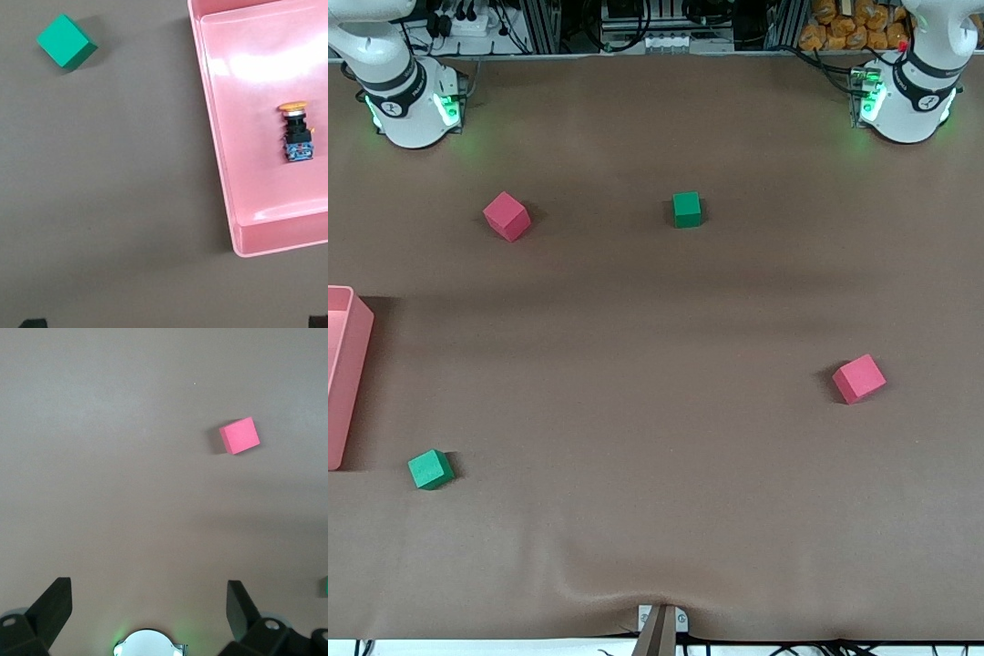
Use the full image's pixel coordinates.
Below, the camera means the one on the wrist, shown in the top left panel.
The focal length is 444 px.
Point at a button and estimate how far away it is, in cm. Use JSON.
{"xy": [297, 132], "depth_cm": 59.3}
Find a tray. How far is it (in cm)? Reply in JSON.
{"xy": [217, 140], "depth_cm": 54.0}
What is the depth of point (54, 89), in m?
0.614
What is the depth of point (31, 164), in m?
0.628
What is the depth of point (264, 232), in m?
0.602
